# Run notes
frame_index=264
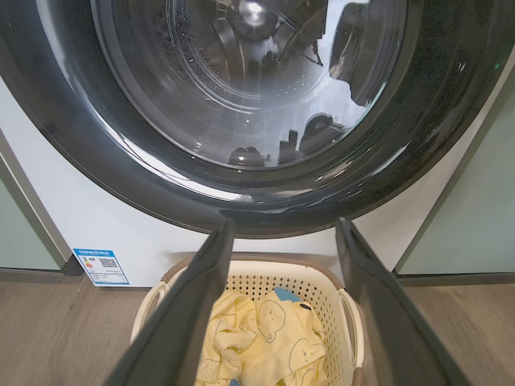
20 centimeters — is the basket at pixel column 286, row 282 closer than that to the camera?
No
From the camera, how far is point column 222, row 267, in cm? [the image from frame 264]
8.6 centimeters
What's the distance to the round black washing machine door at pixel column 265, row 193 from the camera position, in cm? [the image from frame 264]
34.1 centimeters
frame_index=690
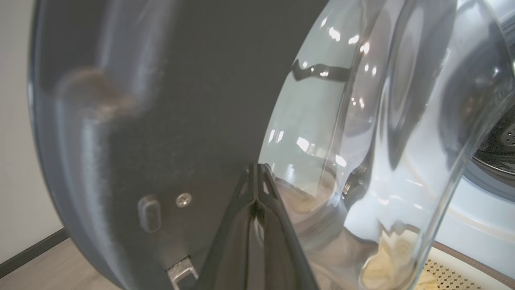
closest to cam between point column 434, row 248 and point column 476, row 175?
Point column 476, row 175
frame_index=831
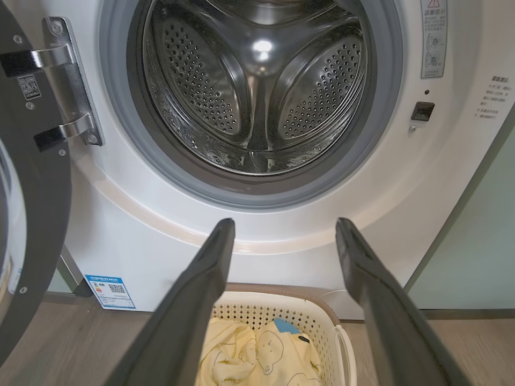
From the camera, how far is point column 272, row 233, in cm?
42.0 centimeters
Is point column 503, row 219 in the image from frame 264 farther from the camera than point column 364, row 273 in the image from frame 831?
Yes
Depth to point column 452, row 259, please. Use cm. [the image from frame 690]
40.2 centimeters
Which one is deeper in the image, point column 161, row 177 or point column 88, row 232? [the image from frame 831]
Point column 88, row 232
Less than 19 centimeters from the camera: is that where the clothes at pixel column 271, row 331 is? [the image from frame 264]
No
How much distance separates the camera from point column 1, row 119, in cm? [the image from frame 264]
31.7 centimeters
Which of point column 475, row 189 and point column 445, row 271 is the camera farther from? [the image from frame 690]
Point column 445, row 271
